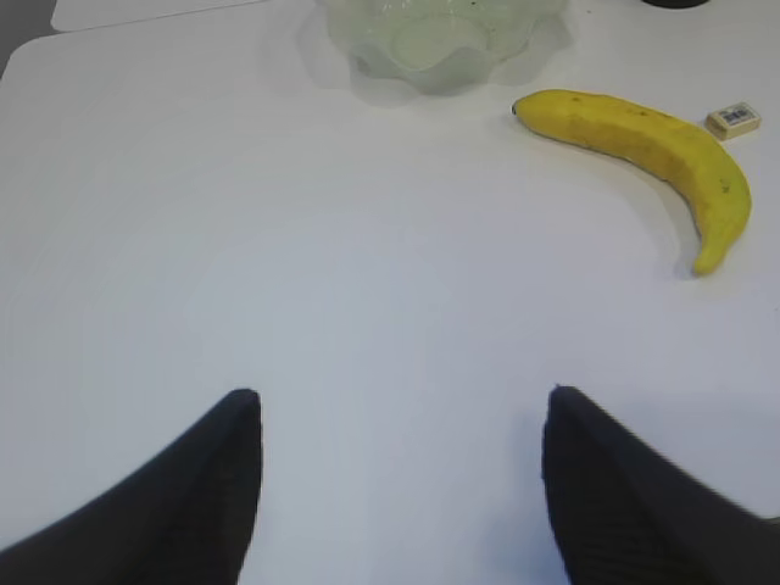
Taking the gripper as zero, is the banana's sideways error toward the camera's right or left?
Right.

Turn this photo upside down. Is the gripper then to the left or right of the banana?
Right.

